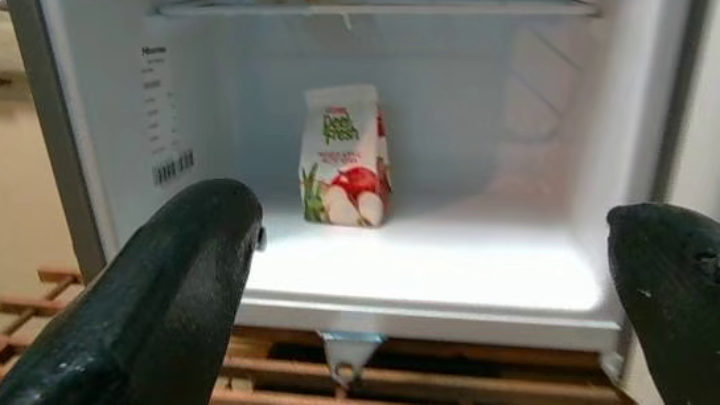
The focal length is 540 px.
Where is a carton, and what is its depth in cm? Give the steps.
Location: (342, 155)
Opposite edges: (344, 85), (344, 225)
Size in pixels = 225 - 85 = 140 px
Real size ~ 12.0 cm
Depth = focal length * real size / size in pixels = 540 * 12.0 / 140 = 46.3 cm
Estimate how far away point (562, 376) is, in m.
0.371
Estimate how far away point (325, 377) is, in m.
0.364
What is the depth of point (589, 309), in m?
0.357
